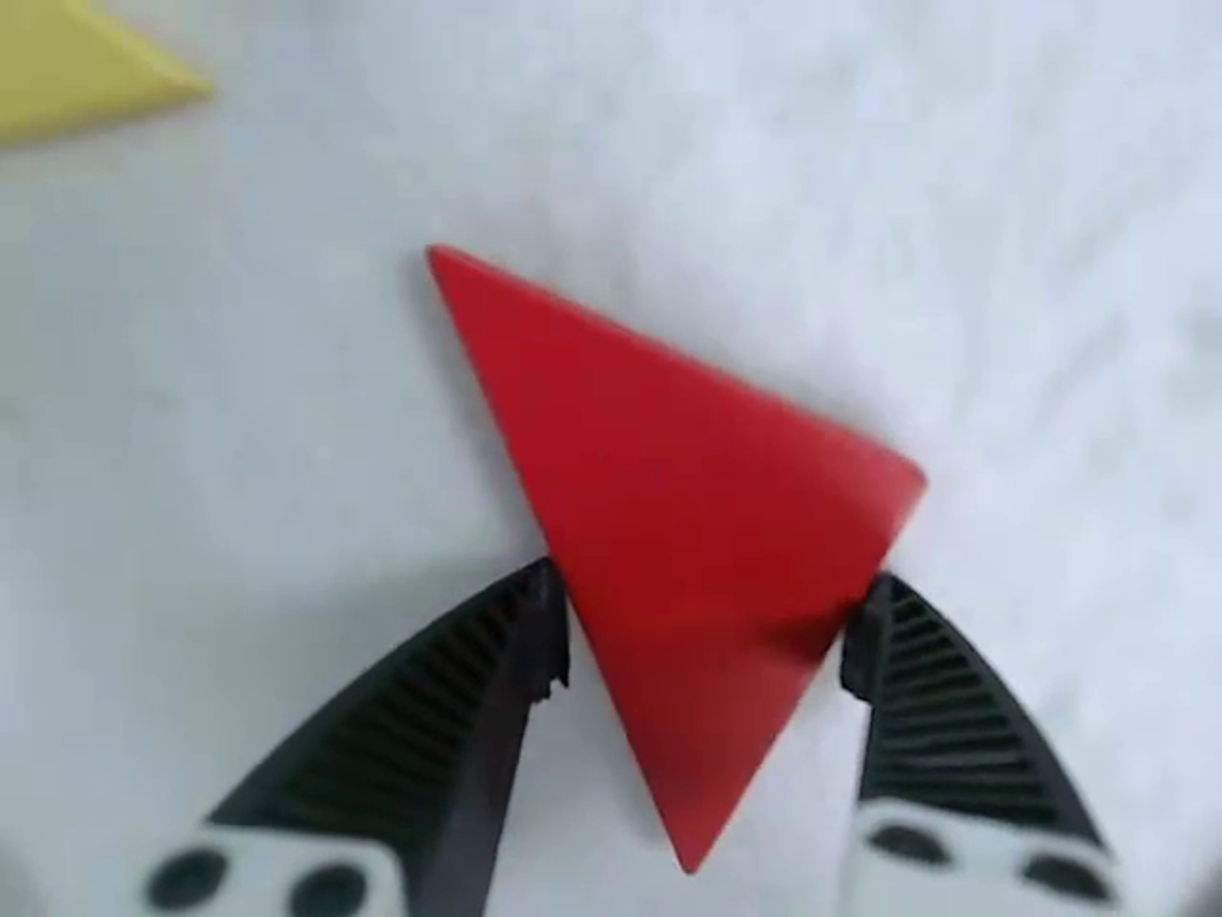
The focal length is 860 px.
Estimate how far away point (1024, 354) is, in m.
0.11
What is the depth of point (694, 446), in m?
0.11
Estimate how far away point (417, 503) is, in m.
0.12
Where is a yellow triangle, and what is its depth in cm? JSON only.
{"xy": [73, 67], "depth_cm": 10.5}
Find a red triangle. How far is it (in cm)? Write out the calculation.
Location: (715, 520)
Endpoints: (558, 561), (857, 435)
Span in the image = √((857 - 558)² + (561 - 435)²) = 324 px
Actual span ≈ 4.4 cm
Distance = focal length × actual span / span in the image = 860 × 4.4 / 324 = 11.7 cm
